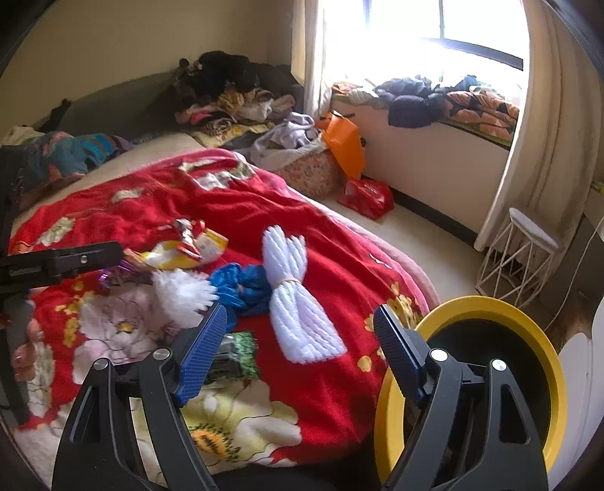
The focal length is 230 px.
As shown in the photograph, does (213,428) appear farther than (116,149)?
No

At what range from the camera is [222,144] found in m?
1.493

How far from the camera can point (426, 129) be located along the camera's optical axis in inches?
44.22

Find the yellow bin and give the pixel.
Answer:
[529, 332]

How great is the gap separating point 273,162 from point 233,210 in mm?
1169

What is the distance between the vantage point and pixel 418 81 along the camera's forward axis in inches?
42.30

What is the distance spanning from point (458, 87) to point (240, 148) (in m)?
1.561

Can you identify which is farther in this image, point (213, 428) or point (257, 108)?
point (257, 108)

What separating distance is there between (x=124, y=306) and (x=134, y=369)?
0.197 meters

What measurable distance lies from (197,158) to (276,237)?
0.578m

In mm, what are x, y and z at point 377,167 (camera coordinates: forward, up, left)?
(1546, 581, -556)

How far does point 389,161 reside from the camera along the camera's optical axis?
1.445m

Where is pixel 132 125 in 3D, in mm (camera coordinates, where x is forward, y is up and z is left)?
(1409, 1068, 1463)

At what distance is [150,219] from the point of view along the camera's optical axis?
1.138 feet

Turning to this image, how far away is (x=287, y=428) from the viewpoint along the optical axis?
0.464 ft

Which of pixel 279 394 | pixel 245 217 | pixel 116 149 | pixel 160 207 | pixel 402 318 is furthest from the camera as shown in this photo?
pixel 116 149

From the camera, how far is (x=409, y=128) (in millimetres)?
1214

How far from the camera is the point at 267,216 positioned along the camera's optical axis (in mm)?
327
